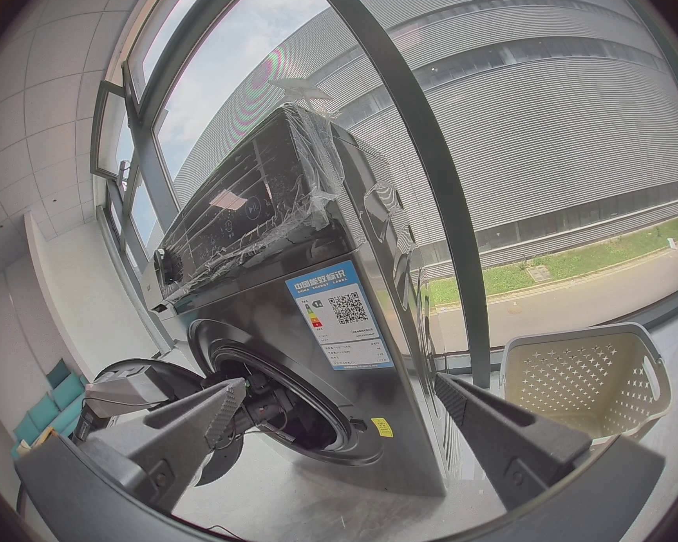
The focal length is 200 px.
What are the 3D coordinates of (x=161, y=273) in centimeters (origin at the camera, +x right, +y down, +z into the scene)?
(-28.4, 0.2, 26.2)

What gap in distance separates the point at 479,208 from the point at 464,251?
0.687 feet

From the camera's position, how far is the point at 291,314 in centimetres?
19.6

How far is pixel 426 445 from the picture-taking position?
22.0 cm

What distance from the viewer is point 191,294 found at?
0.257 metres

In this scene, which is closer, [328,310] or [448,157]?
[328,310]

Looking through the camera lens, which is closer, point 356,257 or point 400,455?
point 356,257

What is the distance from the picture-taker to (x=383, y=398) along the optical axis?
202mm

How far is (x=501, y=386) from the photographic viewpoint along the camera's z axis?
12.02 inches

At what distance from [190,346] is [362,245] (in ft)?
1.540

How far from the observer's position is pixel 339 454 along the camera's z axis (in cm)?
35.3

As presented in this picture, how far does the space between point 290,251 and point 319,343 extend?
0.098 metres

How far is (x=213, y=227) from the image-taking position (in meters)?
0.184

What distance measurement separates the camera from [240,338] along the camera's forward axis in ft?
0.875

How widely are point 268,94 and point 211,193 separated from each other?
811 millimetres

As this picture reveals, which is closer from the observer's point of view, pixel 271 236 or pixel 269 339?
pixel 271 236

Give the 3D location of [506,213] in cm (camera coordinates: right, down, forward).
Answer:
(52.0, -18.4, 51.4)
